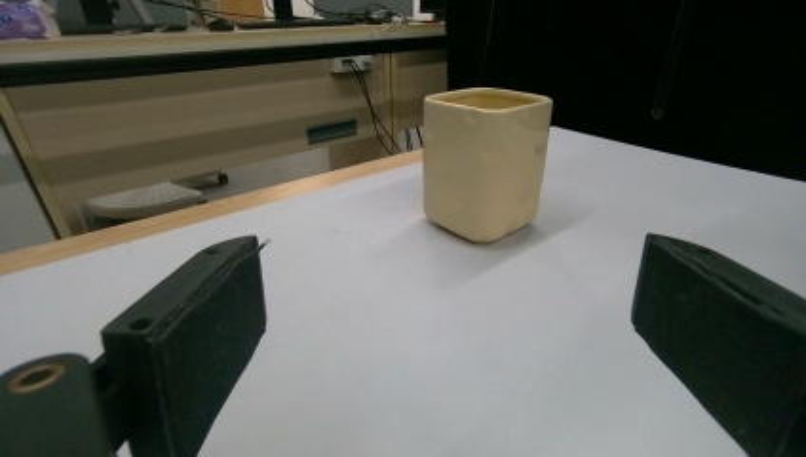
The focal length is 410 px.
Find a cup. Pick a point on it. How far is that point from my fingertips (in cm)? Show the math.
Where the fingertips would meet: pixel (438, 255), depth ≈ 11.4 cm
Cup: pixel (485, 122), depth ≈ 28.7 cm
Ahead = object depth − fingertip depth = 28.7 − 11.4 = 17.3 cm
Right of the fingertips ≈ 4.7 cm
Down from the fingertips ≈ -8.1 cm
Total distance = √(ahead² + right² + down²) = √(17.3² + 4.7² + (-8.1)²) = 19.7 cm
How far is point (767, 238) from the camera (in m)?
0.338
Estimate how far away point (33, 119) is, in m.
1.068
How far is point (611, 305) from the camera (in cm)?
26.8
